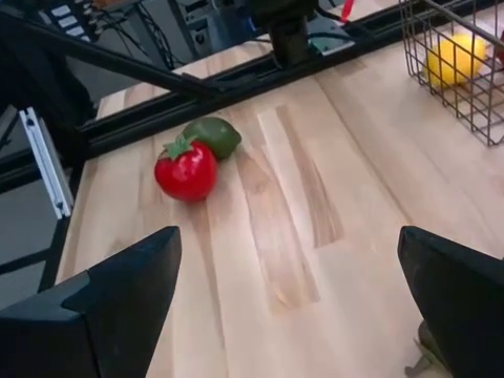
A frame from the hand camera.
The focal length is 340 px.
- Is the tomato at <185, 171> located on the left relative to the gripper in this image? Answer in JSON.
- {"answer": true}
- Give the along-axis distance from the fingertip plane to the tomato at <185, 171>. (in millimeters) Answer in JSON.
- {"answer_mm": 248}
